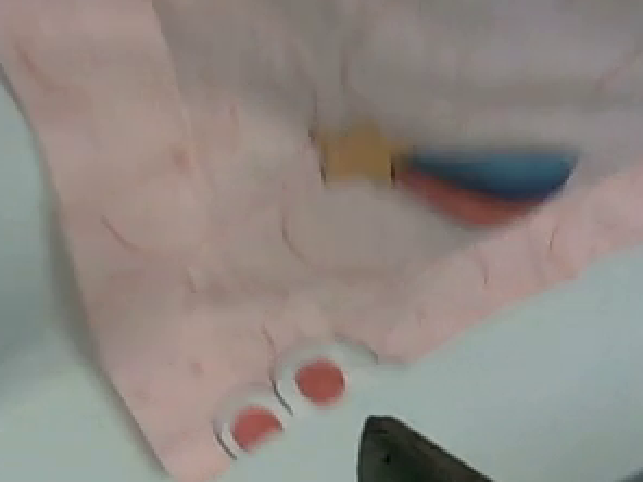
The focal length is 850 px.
[INFO] point (402, 192) depth estimate: 247 mm
[INFO] camera range to point (29, 337): 220 mm
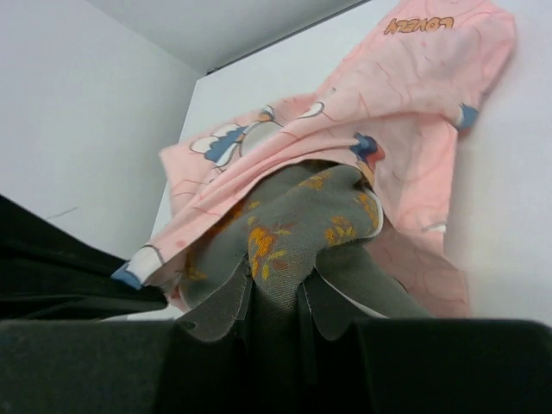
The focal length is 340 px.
[INFO] point (153, 296) depth estimate: 168 mm
[INFO] camera range to point (203, 72): 804 mm
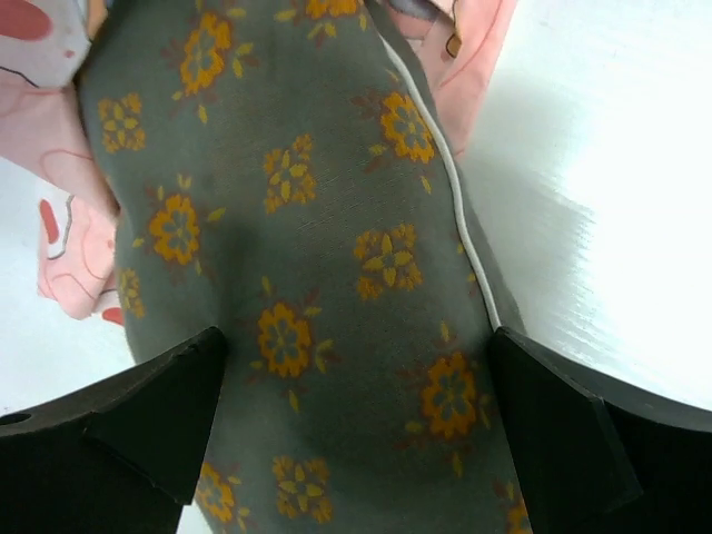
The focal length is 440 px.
[INFO] point (253, 230) depth estimate: 145 mm
[INFO] camera range to point (616, 496): 76 mm
